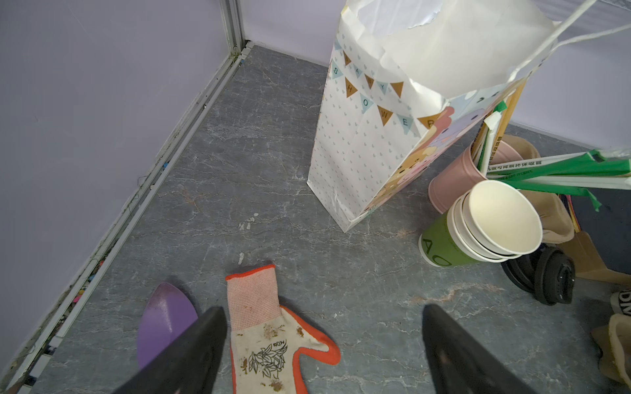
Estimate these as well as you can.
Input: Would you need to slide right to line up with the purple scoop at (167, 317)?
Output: No
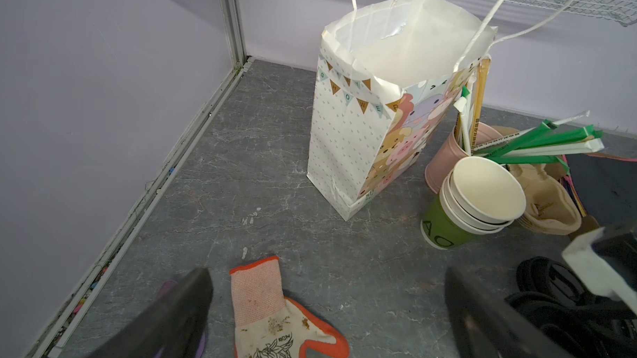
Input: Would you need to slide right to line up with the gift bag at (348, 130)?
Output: Yes
